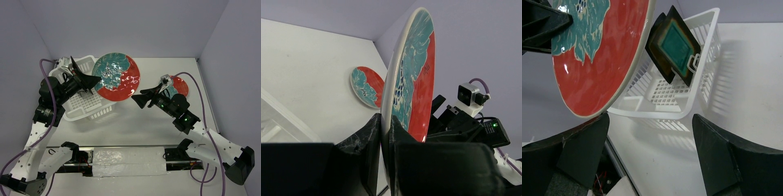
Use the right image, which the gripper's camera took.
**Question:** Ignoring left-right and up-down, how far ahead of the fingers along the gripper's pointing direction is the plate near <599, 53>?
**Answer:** Around 58 millimetres to go.

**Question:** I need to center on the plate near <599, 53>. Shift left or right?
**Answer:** I'd say left.

